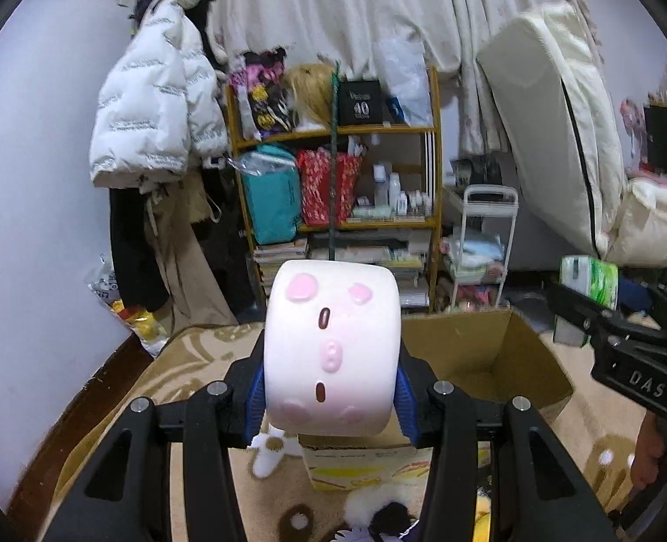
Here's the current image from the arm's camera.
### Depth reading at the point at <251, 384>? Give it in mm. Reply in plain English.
Maybe 79 millimeters.

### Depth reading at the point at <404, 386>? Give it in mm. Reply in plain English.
Maybe 81 millimeters.

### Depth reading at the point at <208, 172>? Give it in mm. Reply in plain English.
Maybe 933 millimeters.

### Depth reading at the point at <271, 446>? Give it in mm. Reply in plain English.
Maybe 256 millimeters.

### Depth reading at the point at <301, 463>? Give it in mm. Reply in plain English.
Maybe 236 millimeters.

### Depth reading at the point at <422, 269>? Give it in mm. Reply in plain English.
Maybe 992 millimeters.

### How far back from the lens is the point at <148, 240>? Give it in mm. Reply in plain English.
I'd estimate 774 millimeters.

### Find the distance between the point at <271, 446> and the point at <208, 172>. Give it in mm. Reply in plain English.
986 millimeters or so.

